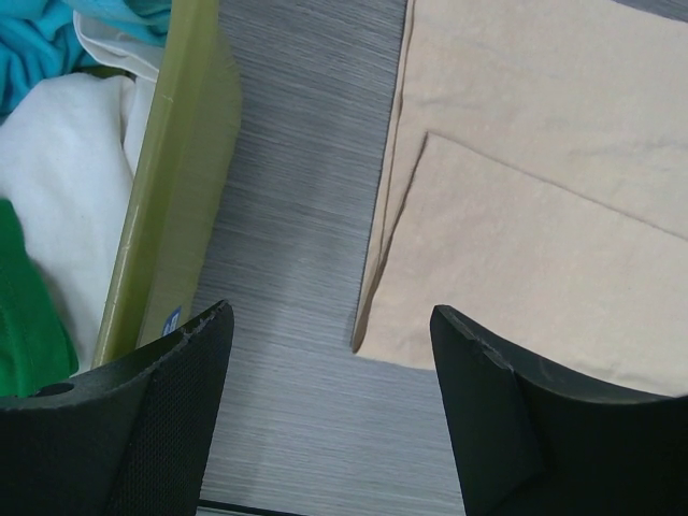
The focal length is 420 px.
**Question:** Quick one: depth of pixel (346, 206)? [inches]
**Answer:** approximately 11.8in

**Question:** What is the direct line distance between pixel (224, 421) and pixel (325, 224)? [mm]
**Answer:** approximately 162mm

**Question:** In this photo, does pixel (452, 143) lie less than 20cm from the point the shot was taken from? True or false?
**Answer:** false

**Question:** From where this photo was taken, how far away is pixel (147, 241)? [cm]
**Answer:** approximately 11.8cm

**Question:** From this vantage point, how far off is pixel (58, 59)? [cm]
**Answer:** approximately 20.4cm

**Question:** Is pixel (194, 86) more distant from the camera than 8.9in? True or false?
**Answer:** false

